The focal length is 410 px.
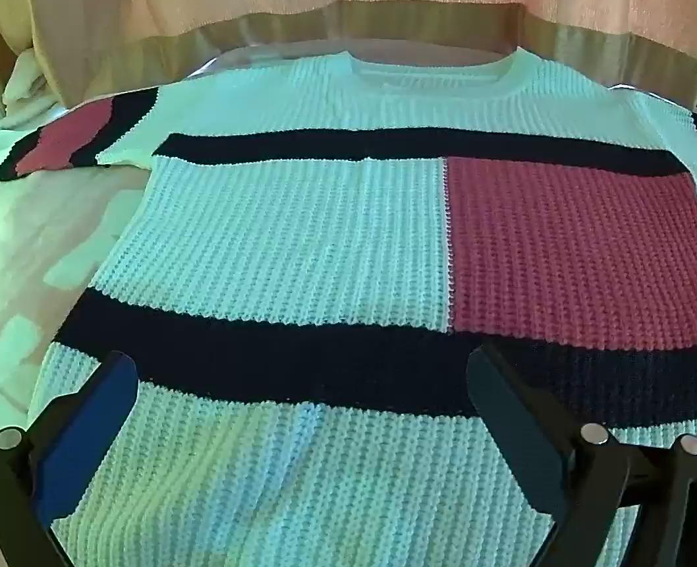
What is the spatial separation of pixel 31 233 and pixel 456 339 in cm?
34.7

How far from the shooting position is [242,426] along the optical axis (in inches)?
6.96

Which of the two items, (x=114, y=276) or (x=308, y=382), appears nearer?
(x=308, y=382)

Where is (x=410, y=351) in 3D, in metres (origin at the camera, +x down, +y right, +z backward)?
(0.034, 0.031, -0.201)

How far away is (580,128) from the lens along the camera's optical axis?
1.059 ft

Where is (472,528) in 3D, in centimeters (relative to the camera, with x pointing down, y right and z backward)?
(10.4, 5.5, -14.5)

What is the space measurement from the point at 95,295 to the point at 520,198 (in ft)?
0.964

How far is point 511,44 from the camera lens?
422mm

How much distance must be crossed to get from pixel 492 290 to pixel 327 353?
0.321 feet

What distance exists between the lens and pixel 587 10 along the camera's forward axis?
31.2 cm

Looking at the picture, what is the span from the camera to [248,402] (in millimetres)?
186

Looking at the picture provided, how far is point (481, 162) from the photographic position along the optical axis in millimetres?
293

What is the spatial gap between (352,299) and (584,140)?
270 millimetres

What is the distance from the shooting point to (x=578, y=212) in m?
0.255

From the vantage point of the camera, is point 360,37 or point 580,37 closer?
point 580,37

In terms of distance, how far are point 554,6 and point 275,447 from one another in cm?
47.3

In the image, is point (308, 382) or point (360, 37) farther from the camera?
point (360, 37)

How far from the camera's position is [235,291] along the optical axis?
22.7cm

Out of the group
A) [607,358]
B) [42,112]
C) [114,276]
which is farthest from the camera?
[42,112]

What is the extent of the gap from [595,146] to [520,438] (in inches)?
12.96

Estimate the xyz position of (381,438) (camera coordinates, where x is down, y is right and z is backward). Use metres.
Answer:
(0.069, 0.016, -0.173)

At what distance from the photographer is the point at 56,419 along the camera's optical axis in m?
0.069

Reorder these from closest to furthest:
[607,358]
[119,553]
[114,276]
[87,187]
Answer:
[119,553], [607,358], [114,276], [87,187]
